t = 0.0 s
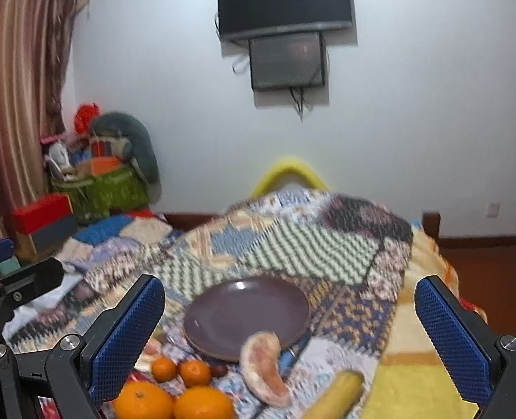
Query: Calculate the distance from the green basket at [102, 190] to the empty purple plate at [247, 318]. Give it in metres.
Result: 1.5
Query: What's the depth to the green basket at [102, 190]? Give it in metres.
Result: 1.6
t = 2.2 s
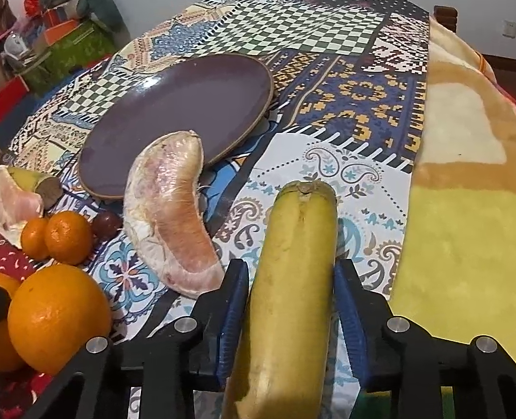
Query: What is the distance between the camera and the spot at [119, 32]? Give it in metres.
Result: 1.4
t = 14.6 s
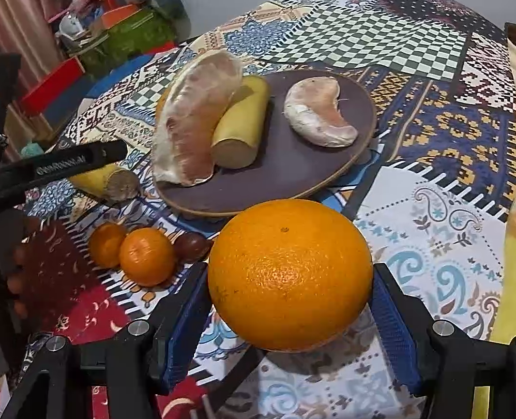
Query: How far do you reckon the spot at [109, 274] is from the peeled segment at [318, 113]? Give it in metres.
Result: 0.2
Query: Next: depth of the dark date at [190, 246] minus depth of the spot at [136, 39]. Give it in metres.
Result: -1.2
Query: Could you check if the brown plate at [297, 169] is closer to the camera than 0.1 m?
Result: no
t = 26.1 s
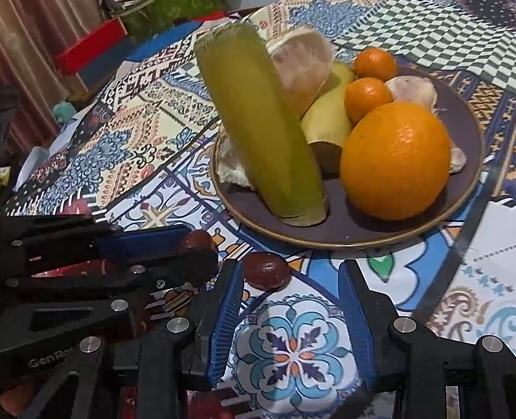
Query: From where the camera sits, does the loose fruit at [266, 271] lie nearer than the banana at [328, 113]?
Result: yes
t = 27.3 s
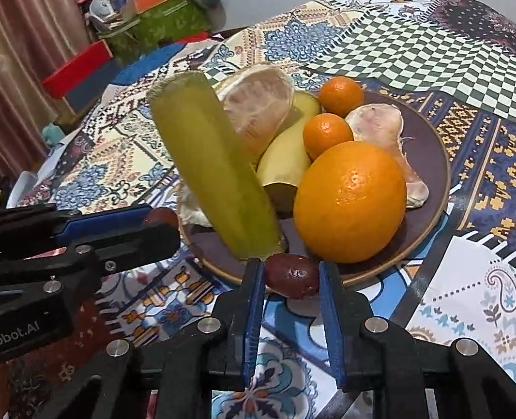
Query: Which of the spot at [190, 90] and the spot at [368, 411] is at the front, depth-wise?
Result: spot at [368, 411]
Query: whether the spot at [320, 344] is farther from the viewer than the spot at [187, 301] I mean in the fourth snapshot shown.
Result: no
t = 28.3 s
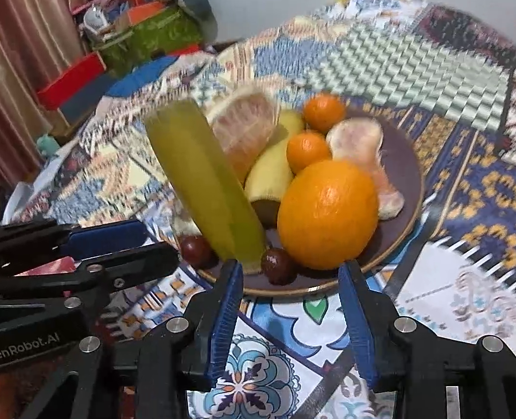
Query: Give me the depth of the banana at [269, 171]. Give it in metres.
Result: 0.2
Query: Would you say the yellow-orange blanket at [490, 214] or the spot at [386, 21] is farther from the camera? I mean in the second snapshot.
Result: spot at [386, 21]
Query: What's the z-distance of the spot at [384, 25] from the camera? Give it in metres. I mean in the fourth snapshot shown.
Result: 0.3
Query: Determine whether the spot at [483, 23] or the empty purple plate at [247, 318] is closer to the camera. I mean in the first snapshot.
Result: empty purple plate at [247, 318]
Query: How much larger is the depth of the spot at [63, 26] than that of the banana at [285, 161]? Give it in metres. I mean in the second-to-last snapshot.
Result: 1.1
